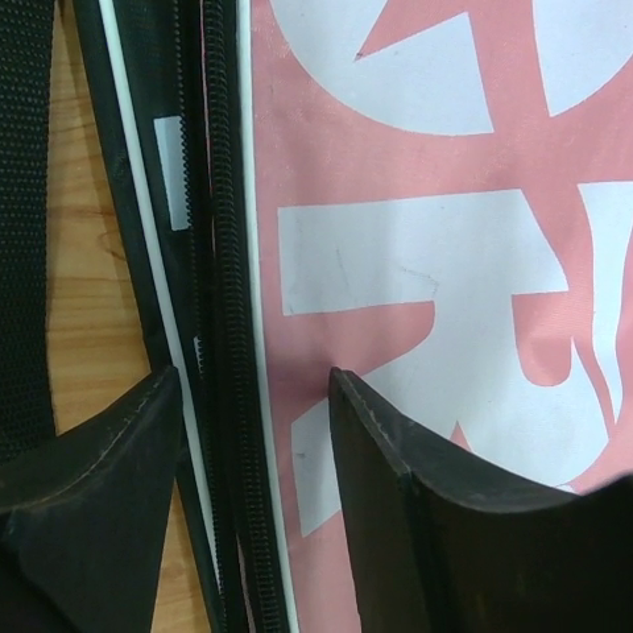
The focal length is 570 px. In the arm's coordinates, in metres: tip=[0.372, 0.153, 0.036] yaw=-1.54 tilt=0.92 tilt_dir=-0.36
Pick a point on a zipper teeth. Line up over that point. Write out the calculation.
Zipper teeth: at (240, 385)
Spot straight below the gripper: (238, 381)
Gap right in the image ≈ 0.000 m
Gap up in the image ≈ -0.001 m
Image right, in the arm's axes = (cos(yaw), sin(yaw)) = (cos(-1.54), sin(-1.54)) = (0.031, -1.000)
Image up, in the arm's axes = (-sin(yaw), cos(yaw)) = (1.000, 0.031)
Move = gap right × image right + gap up × image up = 0.000 × (0.031, -1.000) + (-0.001) × (1.000, 0.031) = (-0.001, 0.000) m
New position = tip + move = (0.372, 0.153) + (-0.001, 0.000) = (0.371, 0.153) m
Length of the move = √((-0.001)² + 0.000²) = 0.001 m
Already lined up (within 0.02 m)? 0.001 < 0.02, so yes
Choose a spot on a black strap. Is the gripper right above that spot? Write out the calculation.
Black strap: at (8, 25)
Spot straight below the gripper: (238, 381)
Gap right in the image ≈ -0.053 m
Gap up in the image ≈ 0.087 m
Image right, in the arm's axes = (cos(yaw), sin(yaw)) = (cos(-1.54), sin(-1.54)) = (0.031, -1.000)
Image up, in the arm's axes = (-sin(yaw), cos(yaw)) = (1.000, 0.031)
Move = gap right × image right + gap up × image up = -0.053 × (0.031, -1.000) + 0.087 × (1.000, 0.031) = (0.085, 0.056) m
New position = tip + move = (0.372, 0.153) + (0.085, 0.056) = (0.457, 0.209) m
Length of the move = √(0.085² + 0.056²) = 0.102 m
Lined up (within 0.02 m)? 0.102 ≥ 0.02, so no
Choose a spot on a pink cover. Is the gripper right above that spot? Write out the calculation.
Pink cover: at (512, 145)
Spot straight below the gripper: (238, 381)
Gap right in the image ≈ 0.087 m
Gap up in the image ≈ 0.067 m
Image right, in the arm's axes = (cos(yaw), sin(yaw)) = (cos(-1.54), sin(-1.54)) = (0.031, -1.000)
Image up, in the arm's axes = (-sin(yaw), cos(yaw)) = (1.000, 0.031)
Move = gap right × image right + gap up × image up = 0.087 × (0.031, -1.000) + 0.067 × (1.000, 0.031) = (0.070, -0.085) m
New position = tip + move = (0.372, 0.153) + (0.070, -0.085) = (0.442, 0.068) m
Length of the move = √(0.070² + (-0.085)²) = 0.110 m
Lined up (within 0.02 m)? 0.110 ≥ 0.02, so no
